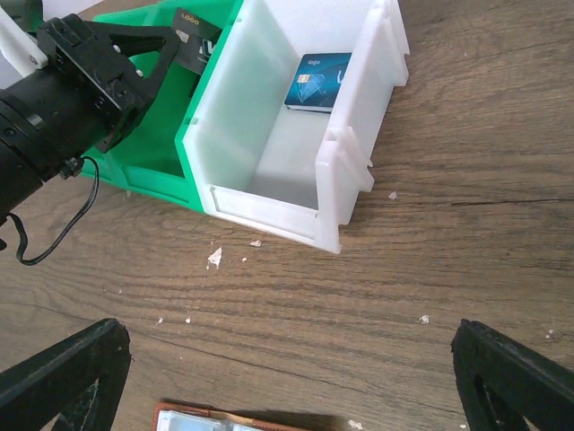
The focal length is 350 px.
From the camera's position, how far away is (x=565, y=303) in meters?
0.18

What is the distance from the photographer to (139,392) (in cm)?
30.3

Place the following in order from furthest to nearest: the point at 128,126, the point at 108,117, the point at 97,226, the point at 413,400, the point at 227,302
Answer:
the point at 97,226, the point at 227,302, the point at 128,126, the point at 108,117, the point at 413,400

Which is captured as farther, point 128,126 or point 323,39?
point 323,39

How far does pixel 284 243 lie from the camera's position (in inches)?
11.01

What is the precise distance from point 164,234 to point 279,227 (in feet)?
0.51

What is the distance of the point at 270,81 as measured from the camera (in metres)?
0.30

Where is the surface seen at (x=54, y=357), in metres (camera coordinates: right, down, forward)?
(-0.045, 0.028, 0.068)

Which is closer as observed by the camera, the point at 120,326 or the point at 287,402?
the point at 120,326

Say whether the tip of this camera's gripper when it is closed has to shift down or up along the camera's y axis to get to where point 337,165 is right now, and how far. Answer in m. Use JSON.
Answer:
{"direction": "up", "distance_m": 0.063}

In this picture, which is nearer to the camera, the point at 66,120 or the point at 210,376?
the point at 66,120

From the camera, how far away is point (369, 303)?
234mm

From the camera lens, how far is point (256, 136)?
30.4 cm

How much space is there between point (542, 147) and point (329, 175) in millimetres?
137

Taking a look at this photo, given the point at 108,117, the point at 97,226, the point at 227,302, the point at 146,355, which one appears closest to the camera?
the point at 108,117

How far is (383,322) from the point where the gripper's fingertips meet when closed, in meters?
0.15

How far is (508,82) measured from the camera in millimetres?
235

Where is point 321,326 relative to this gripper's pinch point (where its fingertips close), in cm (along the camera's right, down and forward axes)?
(2.4, 4.3, 15.0)

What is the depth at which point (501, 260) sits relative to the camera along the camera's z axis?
205 mm

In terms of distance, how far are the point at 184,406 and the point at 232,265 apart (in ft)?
0.38

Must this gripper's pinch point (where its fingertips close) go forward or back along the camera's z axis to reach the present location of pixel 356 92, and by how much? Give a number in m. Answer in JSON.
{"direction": "forward", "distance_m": 0.104}

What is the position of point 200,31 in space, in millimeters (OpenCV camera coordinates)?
(-73, -159, 300)

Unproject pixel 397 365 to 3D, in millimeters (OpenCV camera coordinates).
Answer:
(69, 92, 214)

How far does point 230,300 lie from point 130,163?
170mm

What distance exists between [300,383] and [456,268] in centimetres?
12.8

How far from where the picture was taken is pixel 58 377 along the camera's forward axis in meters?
0.07

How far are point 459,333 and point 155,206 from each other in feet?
1.10
